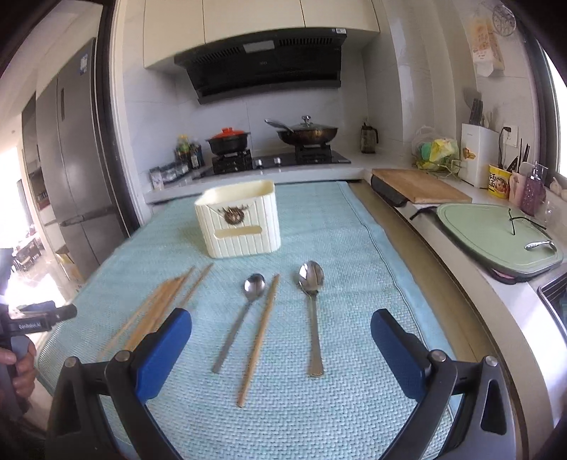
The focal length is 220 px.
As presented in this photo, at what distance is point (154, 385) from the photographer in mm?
65

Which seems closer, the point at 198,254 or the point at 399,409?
the point at 399,409

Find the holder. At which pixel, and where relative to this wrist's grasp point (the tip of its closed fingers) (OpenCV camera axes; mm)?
(239, 219), offset (-79, -85, 283)

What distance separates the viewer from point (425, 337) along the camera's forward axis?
0.231m

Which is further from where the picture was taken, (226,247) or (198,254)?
(198,254)

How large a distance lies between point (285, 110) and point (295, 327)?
1.324 metres

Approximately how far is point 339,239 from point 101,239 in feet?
4.392

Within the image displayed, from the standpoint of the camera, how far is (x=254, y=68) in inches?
36.49

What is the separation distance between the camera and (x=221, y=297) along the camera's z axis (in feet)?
1.163

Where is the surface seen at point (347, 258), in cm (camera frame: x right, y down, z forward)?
(13.2, 2.7, 41.3)

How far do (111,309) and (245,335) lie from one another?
304 mm

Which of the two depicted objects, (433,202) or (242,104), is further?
(242,104)

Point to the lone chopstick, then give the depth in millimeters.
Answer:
[260,335], 277 millimeters

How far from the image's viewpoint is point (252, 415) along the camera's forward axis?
180 millimetres

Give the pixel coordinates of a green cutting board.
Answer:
(496, 237)

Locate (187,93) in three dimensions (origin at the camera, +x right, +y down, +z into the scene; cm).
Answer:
(-62.7, -103.3, 112.1)

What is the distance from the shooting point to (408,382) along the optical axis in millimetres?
65

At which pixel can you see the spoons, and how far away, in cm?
[312,311], 30.9 cm

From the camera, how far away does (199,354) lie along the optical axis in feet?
0.845

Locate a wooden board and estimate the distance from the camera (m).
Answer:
(419, 186), 0.505 m

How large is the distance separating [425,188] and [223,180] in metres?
0.757

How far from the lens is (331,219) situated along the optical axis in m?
0.569
